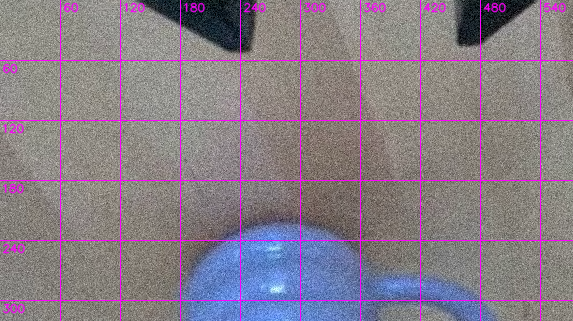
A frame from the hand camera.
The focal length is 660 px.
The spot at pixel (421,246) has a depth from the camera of 13 inches.
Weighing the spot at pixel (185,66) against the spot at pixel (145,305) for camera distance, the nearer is the spot at pixel (185,66).
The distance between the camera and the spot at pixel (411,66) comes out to 11 inches.
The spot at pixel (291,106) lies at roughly 12 inches from the camera.
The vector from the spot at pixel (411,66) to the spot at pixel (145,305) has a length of 7 inches.
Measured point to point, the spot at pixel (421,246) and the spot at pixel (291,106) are 4 inches apart.
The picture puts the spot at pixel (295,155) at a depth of 12 inches.
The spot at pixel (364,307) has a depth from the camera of 11 inches.
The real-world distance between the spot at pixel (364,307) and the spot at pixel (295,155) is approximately 3 inches.
